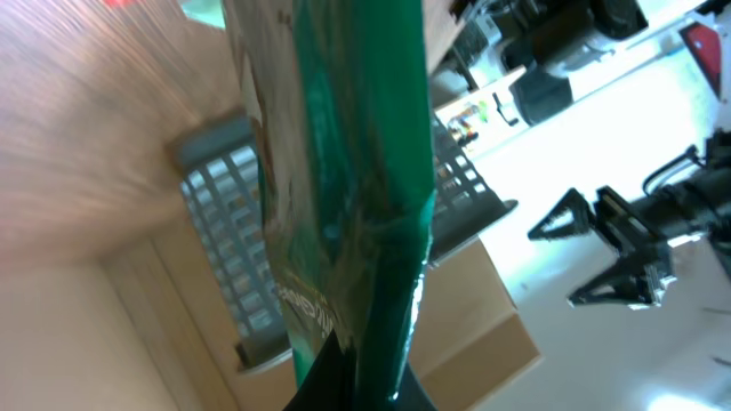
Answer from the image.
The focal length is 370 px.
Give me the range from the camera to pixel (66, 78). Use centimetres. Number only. 25.8
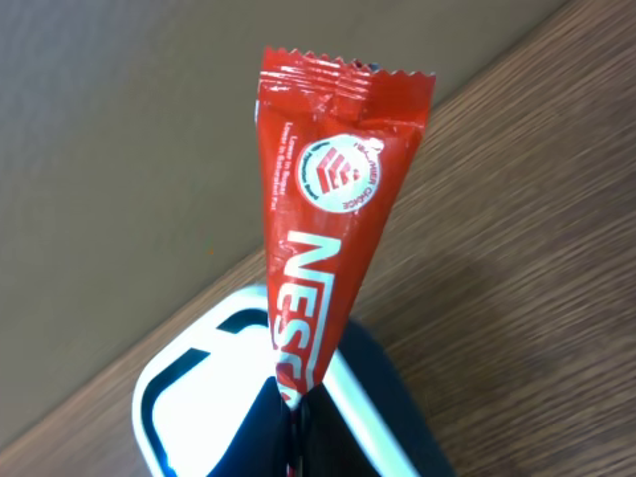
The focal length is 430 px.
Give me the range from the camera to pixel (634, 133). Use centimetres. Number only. 19.1
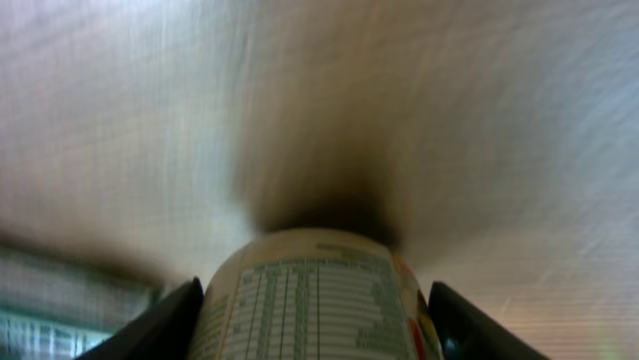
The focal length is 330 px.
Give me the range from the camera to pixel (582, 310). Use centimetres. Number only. 11.8
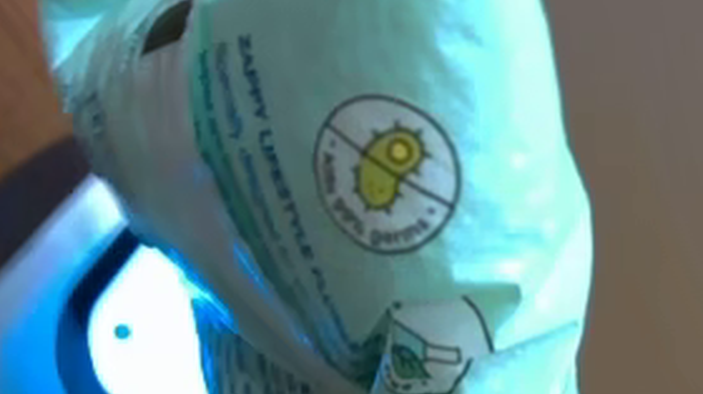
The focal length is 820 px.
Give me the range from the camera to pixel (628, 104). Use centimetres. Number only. 28.6
